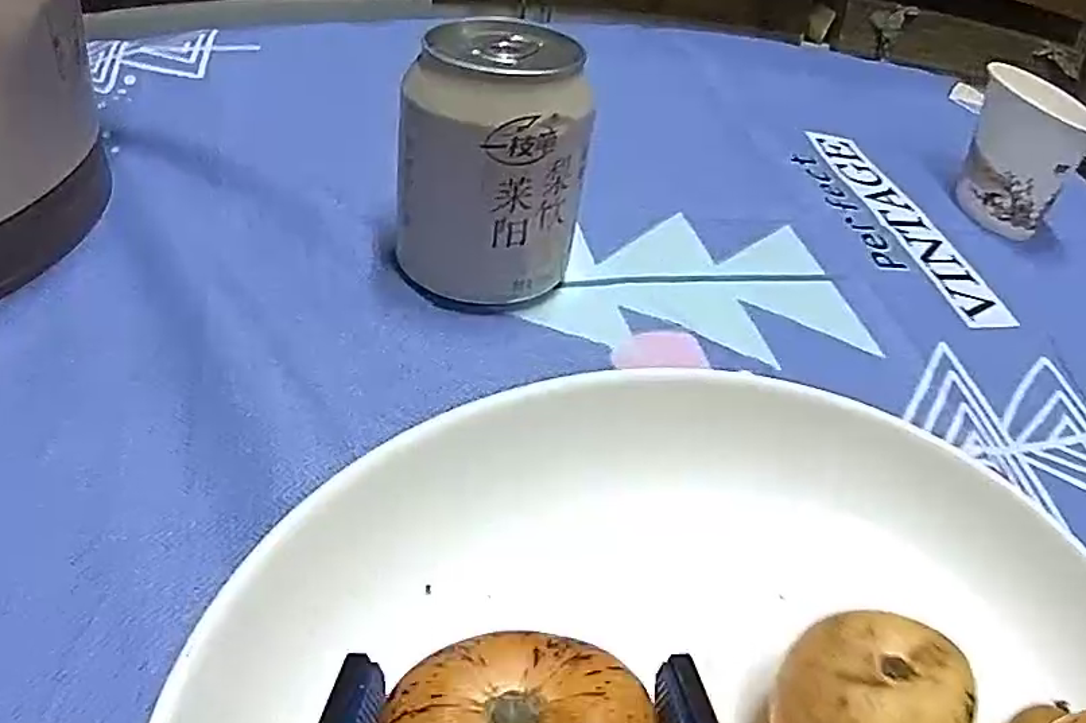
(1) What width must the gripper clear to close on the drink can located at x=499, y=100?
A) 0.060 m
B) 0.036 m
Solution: A)
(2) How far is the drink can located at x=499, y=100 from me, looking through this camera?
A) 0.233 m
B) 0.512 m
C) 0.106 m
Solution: A)
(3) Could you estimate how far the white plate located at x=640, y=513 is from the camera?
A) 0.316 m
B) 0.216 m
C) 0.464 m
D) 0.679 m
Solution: B)
